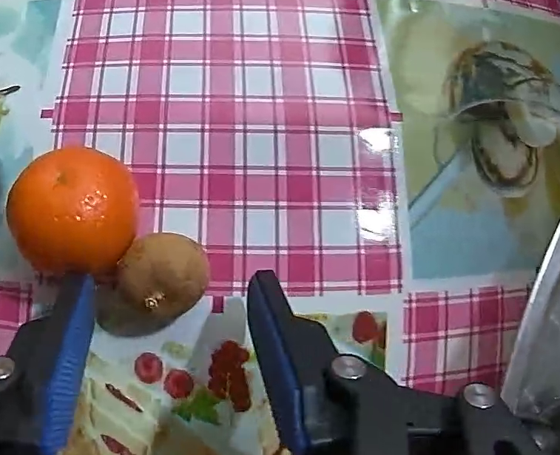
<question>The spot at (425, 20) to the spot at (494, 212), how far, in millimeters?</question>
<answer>~82 millimeters.</answer>
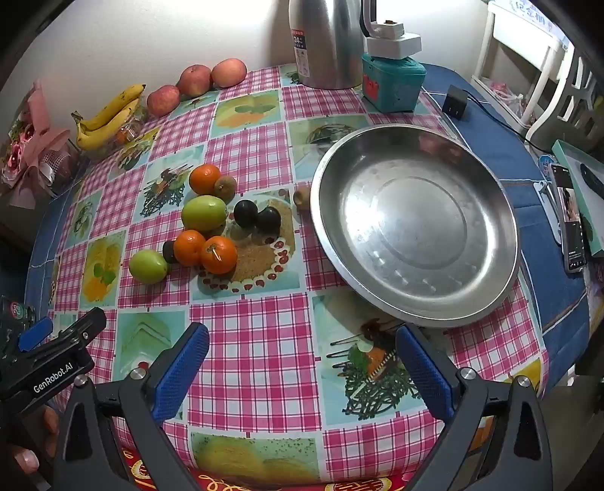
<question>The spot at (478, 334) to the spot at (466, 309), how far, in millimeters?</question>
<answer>~35 millimeters.</answer>
